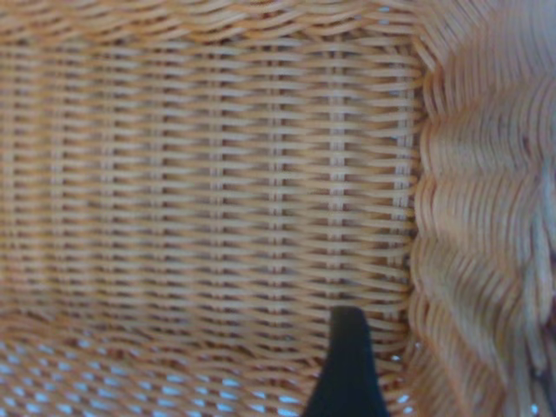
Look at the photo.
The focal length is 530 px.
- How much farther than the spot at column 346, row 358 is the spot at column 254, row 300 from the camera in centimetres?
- Roughly 11.2 cm.
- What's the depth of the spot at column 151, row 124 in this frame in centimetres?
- Roughly 21.3 cm.
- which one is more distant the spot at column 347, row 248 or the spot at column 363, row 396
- The spot at column 347, row 248.
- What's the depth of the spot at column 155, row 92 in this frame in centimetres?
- Roughly 21.0 cm.
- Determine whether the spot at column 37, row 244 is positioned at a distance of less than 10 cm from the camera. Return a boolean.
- False
